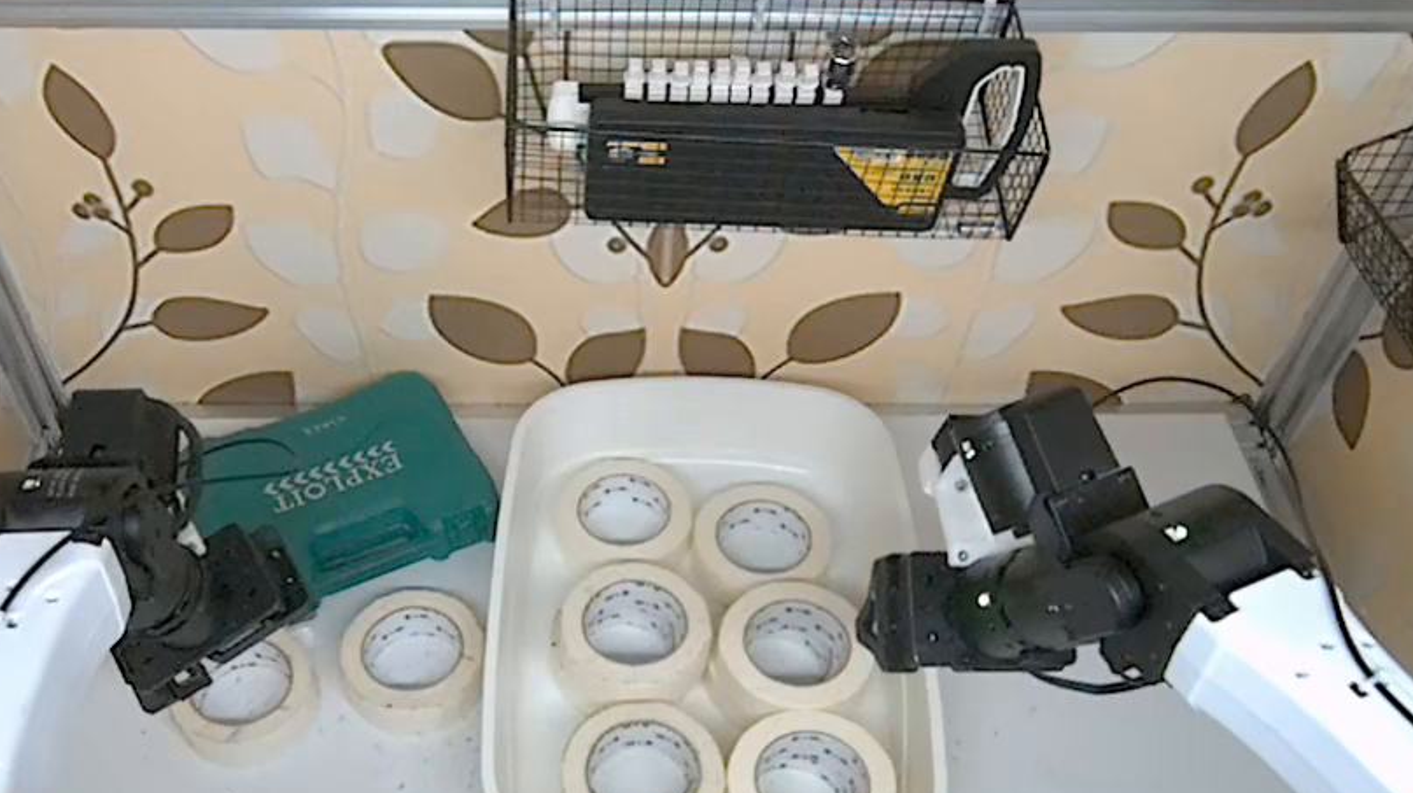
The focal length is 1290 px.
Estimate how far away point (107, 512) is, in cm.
59.9
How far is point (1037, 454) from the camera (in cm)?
61.8
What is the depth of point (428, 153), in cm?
105.1
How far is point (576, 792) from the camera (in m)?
0.901
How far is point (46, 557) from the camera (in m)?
0.576
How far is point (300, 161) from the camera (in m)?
1.059
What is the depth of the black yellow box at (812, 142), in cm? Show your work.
Endpoints: (812, 55), (812, 230)
Real span ≈ 11.7 cm
Span in pixels = 230 - 55 = 175 px
Depth = focal length * real span / span in pixels = 1290 * 11.7 / 175 = 86.2 cm
